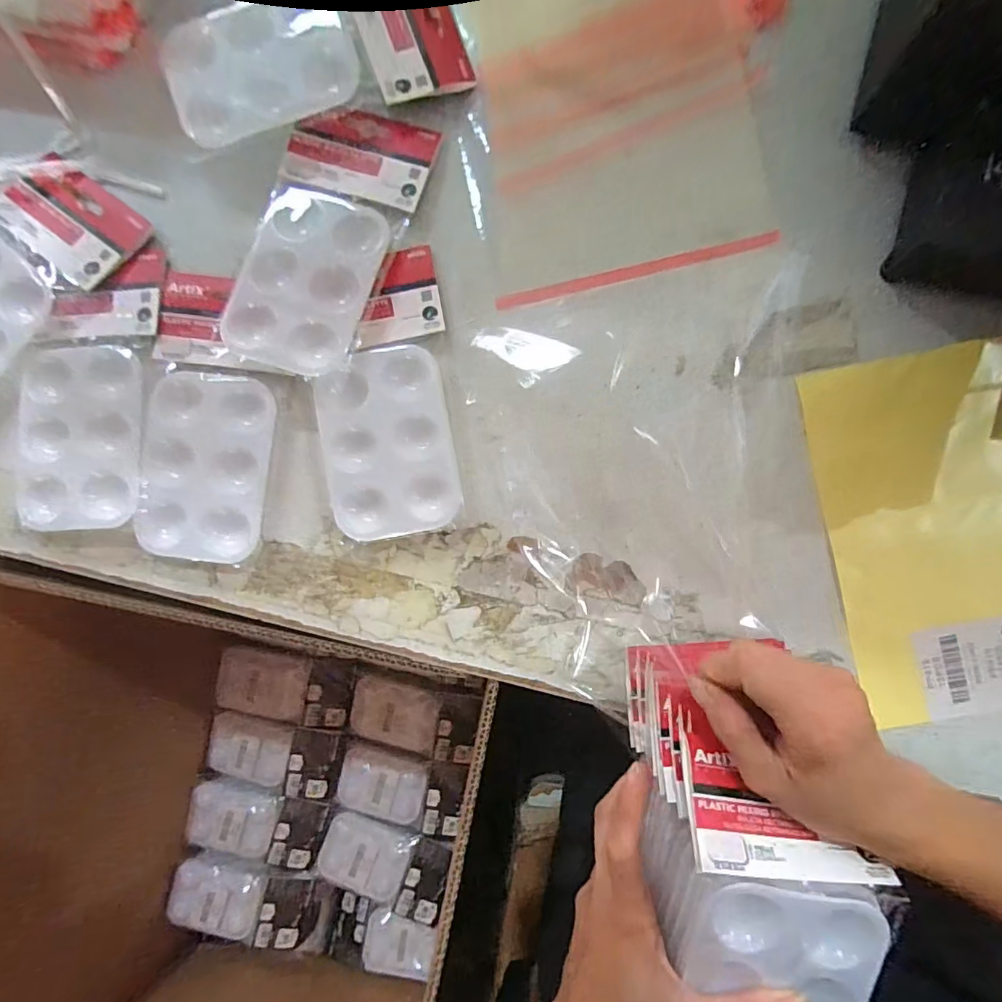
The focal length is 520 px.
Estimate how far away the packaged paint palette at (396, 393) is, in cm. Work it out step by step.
Opposite edges: (389, 256), (418, 535)
Real span ≈ 18.6 cm
Span in the image = √((418 - 389)² + (535 - 256)²) = 281 px
Depth = focal length · real span / span in the image = 520 · 18.6 / 281 = 34.4 cm
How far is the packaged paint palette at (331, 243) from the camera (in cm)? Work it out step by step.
Opposite edges: (375, 114), (276, 372)
Real span ≈ 18.4 cm
Span in the image = √((375 - 276)² + (372 - 114)²) = 276 px
Depth = focal length · real span / span in the image = 520 · 18.4 / 276 = 34.7 cm
